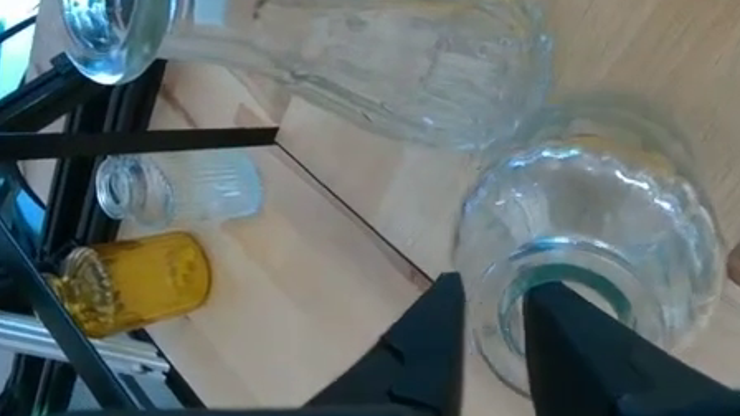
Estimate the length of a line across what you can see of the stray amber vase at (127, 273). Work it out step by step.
Real size ≈ 5.9 cm
Endpoints: (119, 241), (141, 325)
Size in the image = √((141 − 119)² + (325 − 241)²) = 87 px
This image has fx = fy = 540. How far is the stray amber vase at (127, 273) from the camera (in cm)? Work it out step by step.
Distance from the camera = focal length × real size / size in the image = 540 × 5.9 / 87 = 36.6 cm
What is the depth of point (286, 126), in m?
0.274
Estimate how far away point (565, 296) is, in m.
0.091
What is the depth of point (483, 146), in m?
0.213
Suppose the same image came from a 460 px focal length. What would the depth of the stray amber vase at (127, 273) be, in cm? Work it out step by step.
Distance from the camera = focal length × real size / size in the image = 460 × 5.9 / 87 = 31.2 cm
